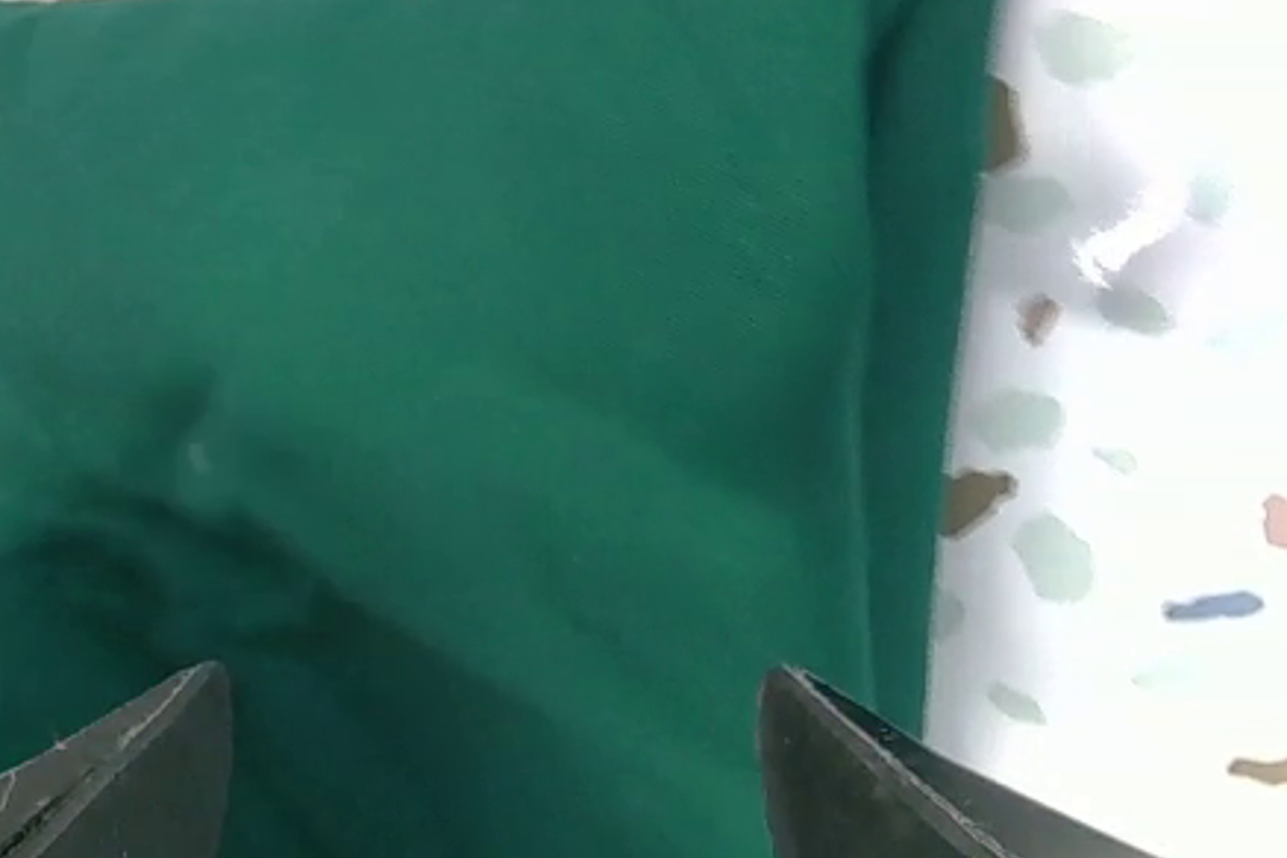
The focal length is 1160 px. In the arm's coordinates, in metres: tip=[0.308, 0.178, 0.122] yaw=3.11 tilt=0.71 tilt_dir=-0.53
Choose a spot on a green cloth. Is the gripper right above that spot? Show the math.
Green cloth: at (451, 330)
Spot straight below the gripper: (693, 529)
Gap right in the picture ≈ -0.050 m
Gap up in the picture ≈ 0.021 m
Picture right, in the arm's axes = (cos(yaw), sin(yaw)) = (cos(3.11), sin(3.11)) = (-1.000, 0.032)
Picture up, in the arm's axes = (-sin(yaw), cos(yaw)) = (-0.032, -1.000)
Move = gap right · picture right + gap up · picture up = -0.050 · (-1.000, 0.032) + 0.021 · (-0.032, -1.000) = (0.049, -0.023) m
Goal = tip + move = (0.308, 0.178) + (0.049, -0.023) = (0.357, 0.155) m
Distance to move = √(0.049² + (-0.023)²) = 0.054 m
Lined up (within 0.02 m)? 0.054 ≥ 0.02, so no
